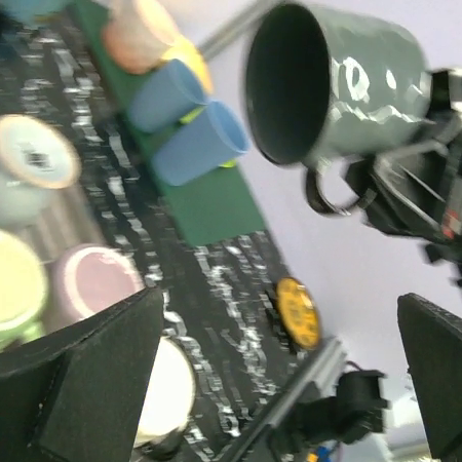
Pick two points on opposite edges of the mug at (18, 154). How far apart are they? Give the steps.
True size: about 9.1 cm
Edge pixels: (18, 115), (18, 228)
Size in the image = 228 - 115 = 113 px
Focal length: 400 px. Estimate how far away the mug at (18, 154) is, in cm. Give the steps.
Distance = focal length * true size / size in the image = 400 * 9.1 / 113 = 32.2 cm
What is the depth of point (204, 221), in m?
0.659
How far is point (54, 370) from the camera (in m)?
0.078
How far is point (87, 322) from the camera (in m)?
0.105
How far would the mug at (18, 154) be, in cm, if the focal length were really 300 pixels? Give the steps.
Distance = focal length * true size / size in the image = 300 * 9.1 / 113 = 24.2 cm
